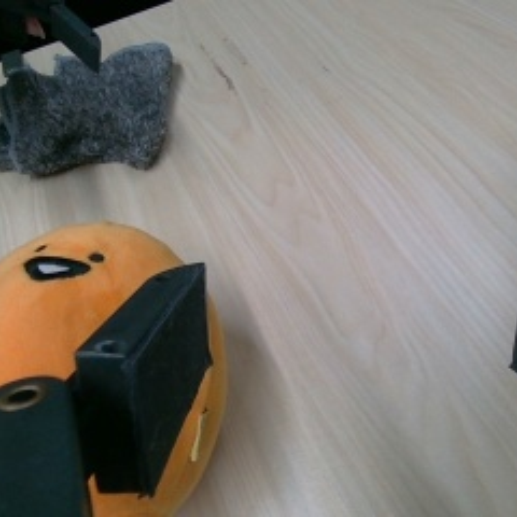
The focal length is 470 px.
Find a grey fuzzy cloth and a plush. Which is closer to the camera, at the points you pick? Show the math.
Grey fuzzy cloth: at (80, 115), depth ≈ 35.3 cm
Plush: at (14, 328), depth ≈ 16.4 cm
Depths: 16.4 < 35.3
Closer: plush
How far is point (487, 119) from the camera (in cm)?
35.6
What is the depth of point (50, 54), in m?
0.490
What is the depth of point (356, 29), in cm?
45.0
